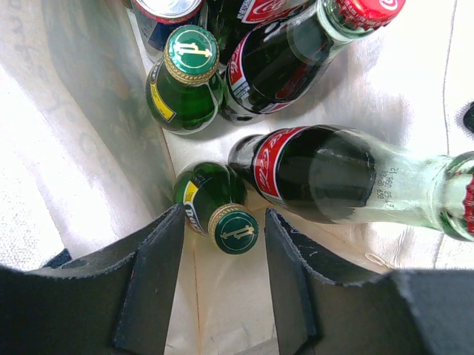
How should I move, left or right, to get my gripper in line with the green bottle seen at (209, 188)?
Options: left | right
left
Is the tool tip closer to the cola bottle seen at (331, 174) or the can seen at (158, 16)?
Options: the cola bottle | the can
the cola bottle
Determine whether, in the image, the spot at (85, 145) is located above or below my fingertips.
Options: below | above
above
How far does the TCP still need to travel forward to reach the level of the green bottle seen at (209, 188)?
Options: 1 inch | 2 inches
2 inches
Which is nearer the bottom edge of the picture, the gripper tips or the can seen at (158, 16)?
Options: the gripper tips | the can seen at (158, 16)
the gripper tips
